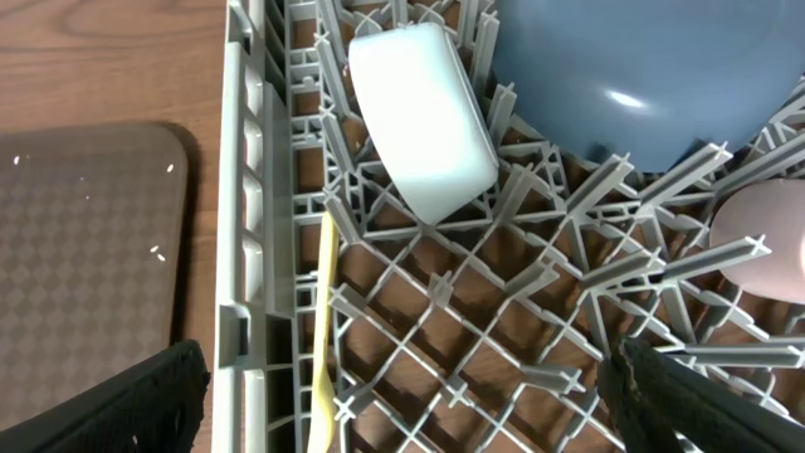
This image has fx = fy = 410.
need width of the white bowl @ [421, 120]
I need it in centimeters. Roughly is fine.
Around 6 cm, I'd say.
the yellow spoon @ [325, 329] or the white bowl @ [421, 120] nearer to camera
The white bowl, it seems.
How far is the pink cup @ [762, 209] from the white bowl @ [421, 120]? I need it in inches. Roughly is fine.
roughly 8 in
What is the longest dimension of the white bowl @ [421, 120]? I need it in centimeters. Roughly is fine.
Roughly 10 cm.
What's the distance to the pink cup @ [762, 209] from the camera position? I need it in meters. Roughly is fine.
Looks like 0.24 m.
